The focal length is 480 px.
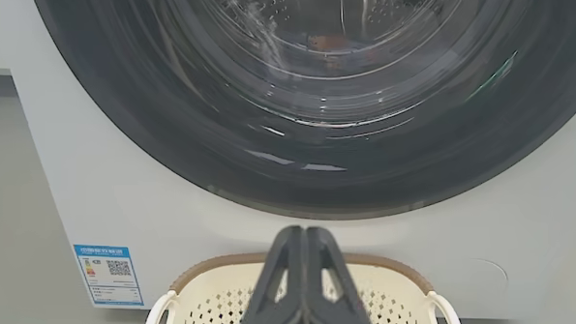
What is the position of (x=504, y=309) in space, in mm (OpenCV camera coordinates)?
(265, 181, 575)

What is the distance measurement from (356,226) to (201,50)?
24.2cm

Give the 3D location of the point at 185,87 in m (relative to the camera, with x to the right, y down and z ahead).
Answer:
(-0.088, -0.064, 0.415)

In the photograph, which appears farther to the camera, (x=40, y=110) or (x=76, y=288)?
(x=76, y=288)

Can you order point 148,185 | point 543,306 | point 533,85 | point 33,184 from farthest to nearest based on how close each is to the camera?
point 33,184
point 543,306
point 148,185
point 533,85

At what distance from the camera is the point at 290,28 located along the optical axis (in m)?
0.42

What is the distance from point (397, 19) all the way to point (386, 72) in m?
0.05

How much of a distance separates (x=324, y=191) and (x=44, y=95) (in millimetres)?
277

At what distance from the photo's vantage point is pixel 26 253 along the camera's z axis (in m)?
0.71

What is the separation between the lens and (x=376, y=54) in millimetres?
431

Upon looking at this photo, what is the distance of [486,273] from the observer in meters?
0.54

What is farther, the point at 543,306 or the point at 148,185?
the point at 543,306

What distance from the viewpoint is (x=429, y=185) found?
0.43 m

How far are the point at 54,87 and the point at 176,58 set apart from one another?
0.12m

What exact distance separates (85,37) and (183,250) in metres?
0.26

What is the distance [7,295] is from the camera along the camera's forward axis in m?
0.65

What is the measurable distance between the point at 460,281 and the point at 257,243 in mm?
239

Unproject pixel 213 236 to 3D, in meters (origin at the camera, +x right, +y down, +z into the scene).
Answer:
(-0.080, 0.083, 0.525)

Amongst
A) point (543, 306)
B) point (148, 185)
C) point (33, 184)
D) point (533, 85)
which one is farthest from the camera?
point (33, 184)

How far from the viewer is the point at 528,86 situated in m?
0.38

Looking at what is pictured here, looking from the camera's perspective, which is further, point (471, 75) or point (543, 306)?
point (543, 306)

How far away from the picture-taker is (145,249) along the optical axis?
0.54 meters

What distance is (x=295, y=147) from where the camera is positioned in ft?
1.43
